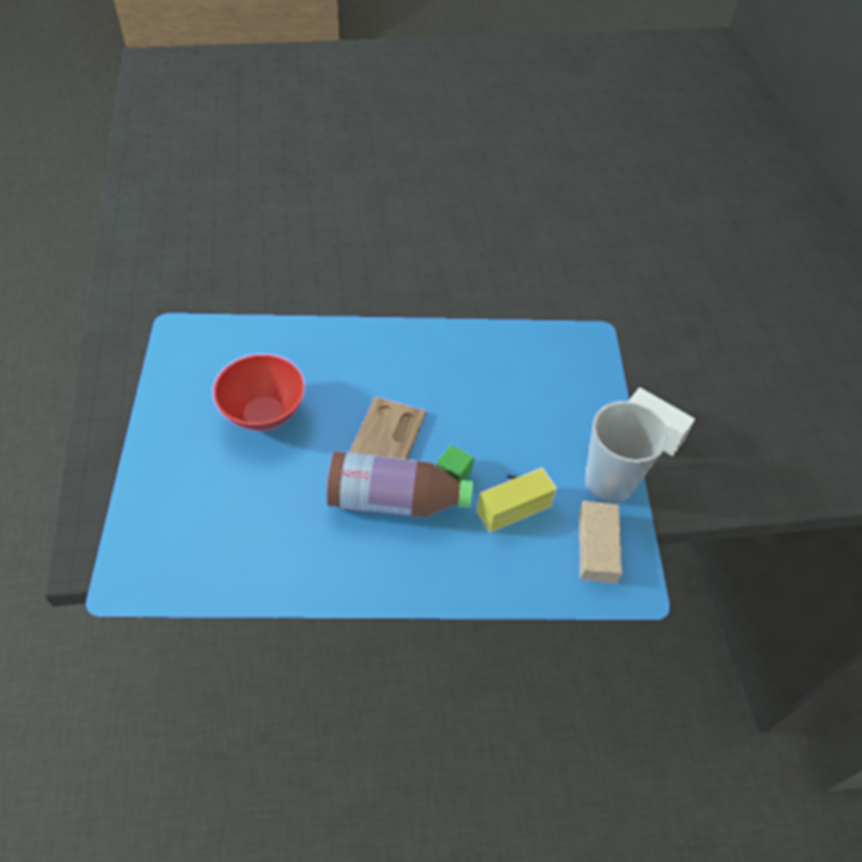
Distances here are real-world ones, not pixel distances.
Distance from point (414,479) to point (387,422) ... 5 inches
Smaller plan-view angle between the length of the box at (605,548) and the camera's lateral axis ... 85°
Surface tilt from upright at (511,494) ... 90°
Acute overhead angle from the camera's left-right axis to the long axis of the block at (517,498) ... 27°
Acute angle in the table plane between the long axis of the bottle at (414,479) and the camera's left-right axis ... 6°
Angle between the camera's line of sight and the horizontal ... 54°
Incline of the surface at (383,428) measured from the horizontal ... 1°
